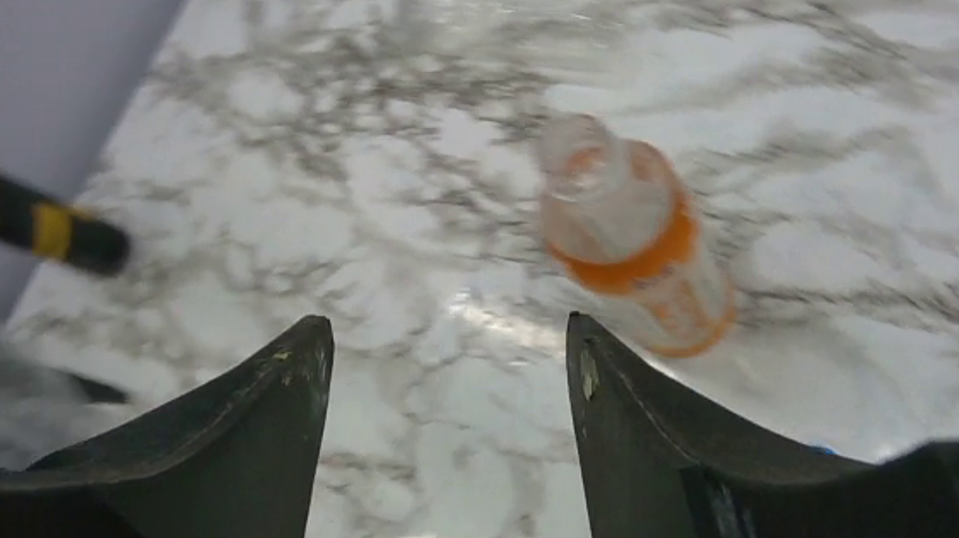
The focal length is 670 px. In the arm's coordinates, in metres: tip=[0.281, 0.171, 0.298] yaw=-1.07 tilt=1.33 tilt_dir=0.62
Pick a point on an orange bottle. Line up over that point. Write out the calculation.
Orange bottle: pixel (624, 234)
Going straight down, the gripper lands at: (675, 461)
Error right in the image ≈ 0.022 m (measured in the arm's xy plane; from this camera angle, the point appears left of the landing spot)
Error up in the image ≈ 0.059 m
Image right, in the arm's axes = (cos(yaw), sin(yaw)) = (cos(-1.07), sin(-1.07)) = (0.480, -0.877)
Image up, in the arm's axes = (-sin(yaw), cos(yaw)) = (0.877, 0.480)
Move = error right · image right + error up · image up = 0.022 · (0.480, -0.877) + 0.059 · (0.877, 0.480) = (0.062, 0.009) m
New position = tip + move = (0.281, 0.171) + (0.062, 0.009) = (0.343, 0.180) m
Distance to move = √(0.062² + 0.009²) = 0.063 m
Lined up before the move (within 0.02 m)? 0.063 ≥ 0.02, so no
